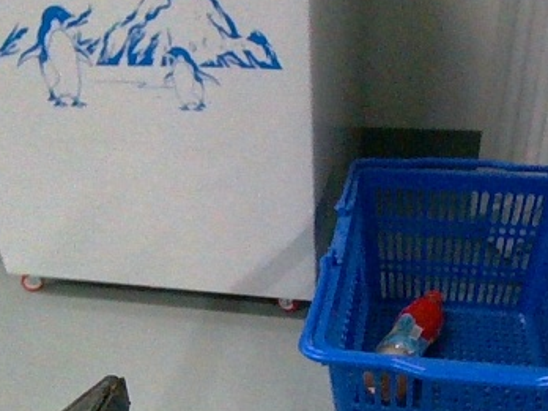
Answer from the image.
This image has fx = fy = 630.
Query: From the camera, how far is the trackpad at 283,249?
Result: I don't see any trackpad in this image.
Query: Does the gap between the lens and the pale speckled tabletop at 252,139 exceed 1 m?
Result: The camera can't see the pale speckled tabletop from here.
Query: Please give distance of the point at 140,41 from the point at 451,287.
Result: 0.567 m
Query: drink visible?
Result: yes
